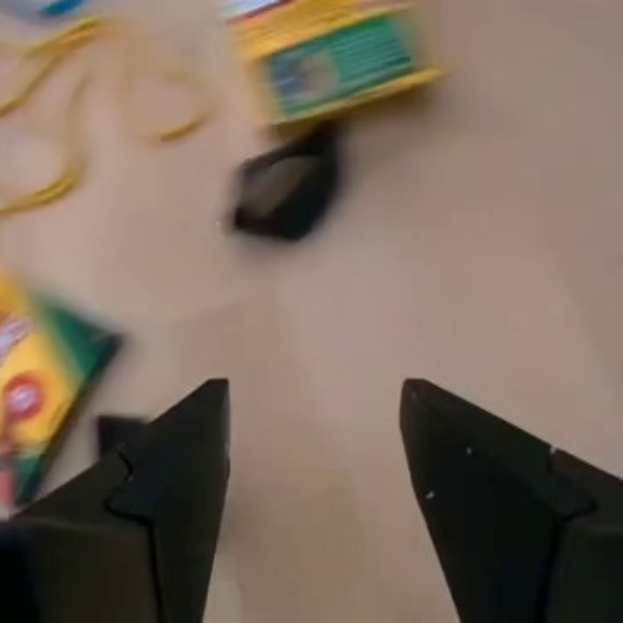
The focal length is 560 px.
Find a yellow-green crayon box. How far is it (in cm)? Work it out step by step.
Position in the image: (331, 52)
Opposite edges: (241, 62), (430, 62)
Apparent size = 430 - 241 = 189 px
Actual size ≈ 7.8 cm
Depth = focal length · actual size / apparent size = 560 · 7.8 / 189 = 23.1 cm
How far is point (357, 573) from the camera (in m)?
0.180
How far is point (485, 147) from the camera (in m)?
0.216
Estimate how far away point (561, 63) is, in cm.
22.1
